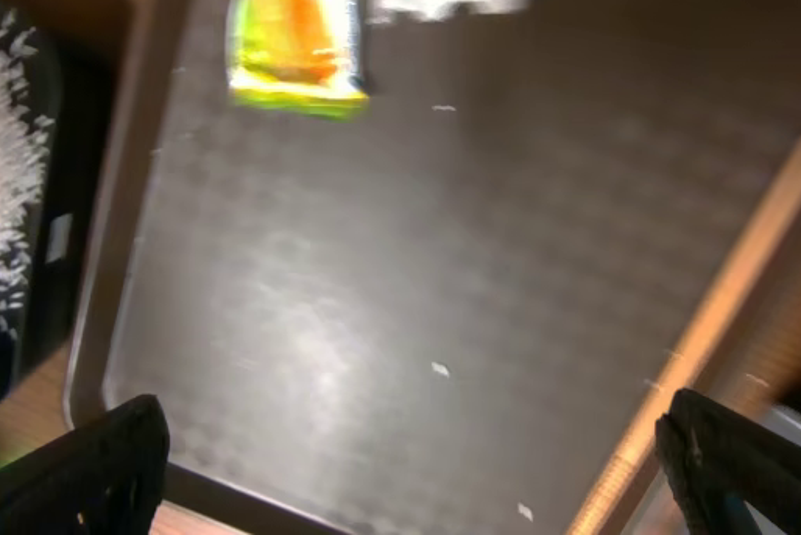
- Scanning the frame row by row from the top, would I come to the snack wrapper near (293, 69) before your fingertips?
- yes
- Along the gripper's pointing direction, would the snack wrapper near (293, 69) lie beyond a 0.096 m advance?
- yes
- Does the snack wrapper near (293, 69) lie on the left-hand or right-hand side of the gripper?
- left
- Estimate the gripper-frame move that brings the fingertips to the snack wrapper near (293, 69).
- 0.049 m to the left, 0.053 m up and 0.156 m forward
